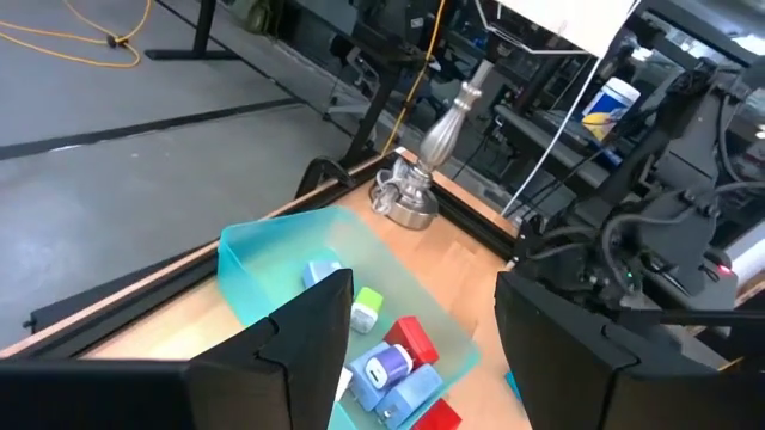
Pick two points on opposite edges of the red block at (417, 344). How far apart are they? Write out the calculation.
Actual span ≈ 5.9 cm
Opposite edges: (394, 323), (435, 361)
Span in pixels = sqrt((435 - 394)^2 + (361 - 323)^2) = 56 px
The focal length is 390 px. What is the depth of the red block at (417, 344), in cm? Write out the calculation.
Distance from the camera = focal length * actual span / span in pixels = 390 * 5.9 / 56 = 41.1 cm
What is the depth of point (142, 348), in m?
0.33
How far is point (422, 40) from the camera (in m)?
3.04
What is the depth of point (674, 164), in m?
0.44
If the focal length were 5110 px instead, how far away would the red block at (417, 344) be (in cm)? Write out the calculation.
Distance from the camera = focal length * actual span / span in pixels = 5110 * 5.9 / 56 = 538.4 cm
